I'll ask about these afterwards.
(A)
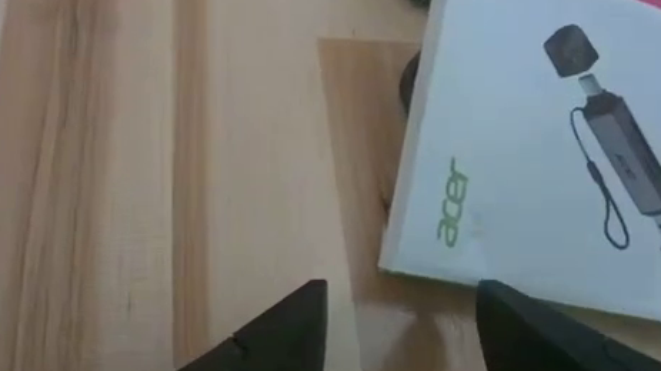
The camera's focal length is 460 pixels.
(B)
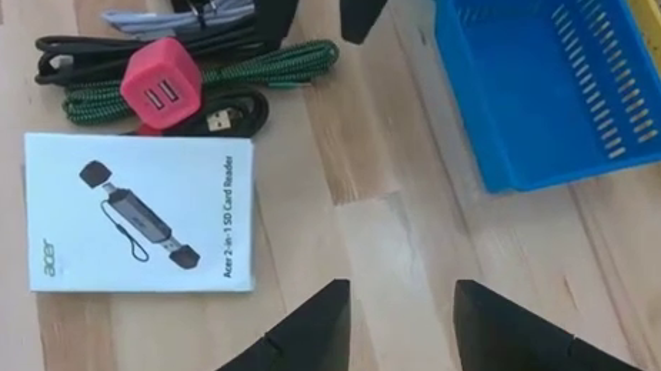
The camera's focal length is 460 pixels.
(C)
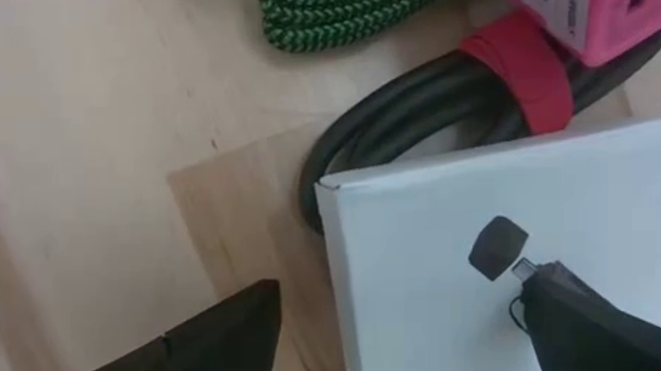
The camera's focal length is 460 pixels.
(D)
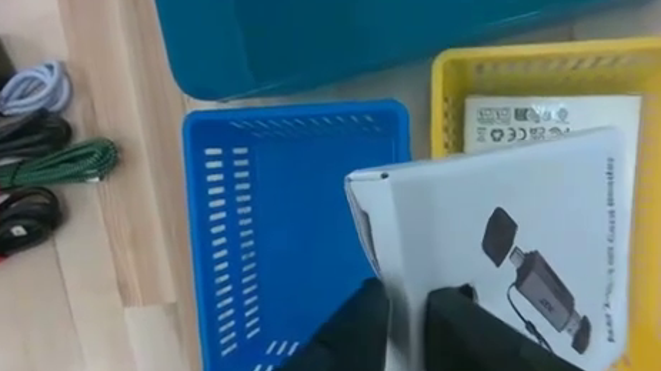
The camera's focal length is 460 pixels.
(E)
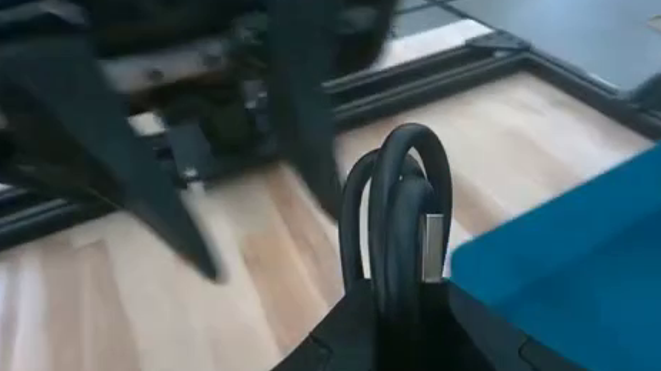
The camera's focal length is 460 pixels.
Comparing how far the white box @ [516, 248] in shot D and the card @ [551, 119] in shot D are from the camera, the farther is the card.
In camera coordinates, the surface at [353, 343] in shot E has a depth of 0.070 meters.
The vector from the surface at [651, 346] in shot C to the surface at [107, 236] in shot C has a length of 0.093 meters.
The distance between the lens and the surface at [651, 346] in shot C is 0.066 meters.
